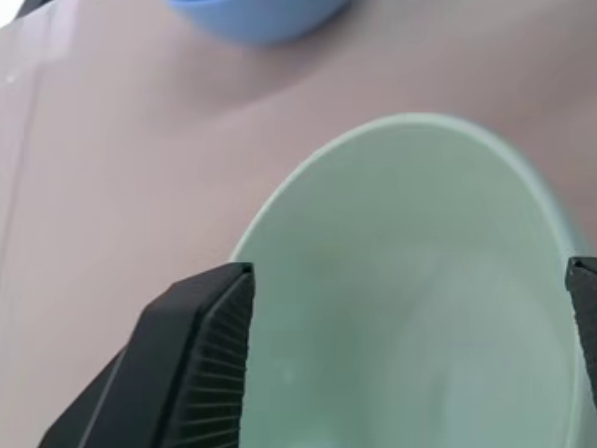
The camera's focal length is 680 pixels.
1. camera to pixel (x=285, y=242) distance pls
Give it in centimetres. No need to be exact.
22
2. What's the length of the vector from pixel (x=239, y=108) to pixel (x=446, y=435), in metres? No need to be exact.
0.25
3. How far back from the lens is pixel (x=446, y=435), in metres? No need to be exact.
0.20
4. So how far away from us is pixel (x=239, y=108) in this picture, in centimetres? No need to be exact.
40
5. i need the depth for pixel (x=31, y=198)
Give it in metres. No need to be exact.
0.46
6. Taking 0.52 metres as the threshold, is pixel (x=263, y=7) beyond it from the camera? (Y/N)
N
